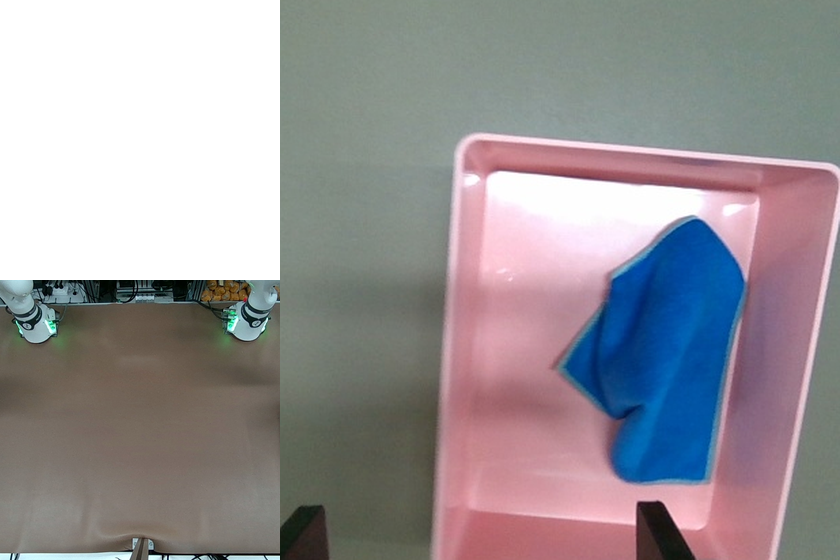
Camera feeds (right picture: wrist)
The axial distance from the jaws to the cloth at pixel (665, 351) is 22 centimeters.
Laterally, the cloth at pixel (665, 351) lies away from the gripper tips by 12 centimeters right.
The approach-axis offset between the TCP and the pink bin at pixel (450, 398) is 21 centimeters.
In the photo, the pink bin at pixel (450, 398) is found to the left of the gripper.
